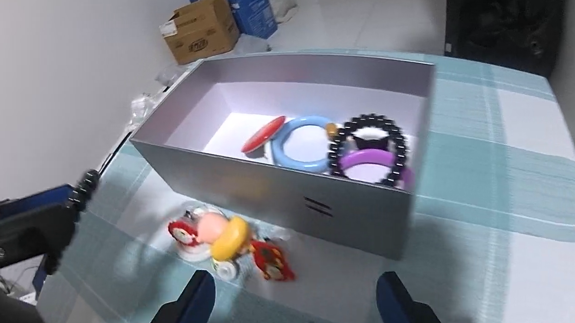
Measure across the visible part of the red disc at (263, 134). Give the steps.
Real size ≈ 4.0 cm
Edge pixels: (243, 153), (284, 116)
Apparent size = √((284 − 243)² + (153 − 116)²) = 55 px
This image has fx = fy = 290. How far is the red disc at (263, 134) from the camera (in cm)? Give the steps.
Depth = focal length × real size ÷ apparent size = 290 × 4.0 ÷ 55 = 21.1 cm
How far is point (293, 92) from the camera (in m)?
0.205
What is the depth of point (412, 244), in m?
0.149
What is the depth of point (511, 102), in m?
0.184
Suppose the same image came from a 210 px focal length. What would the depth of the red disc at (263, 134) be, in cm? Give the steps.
Depth = focal length × real size ÷ apparent size = 210 × 4.0 ÷ 55 = 15.3 cm
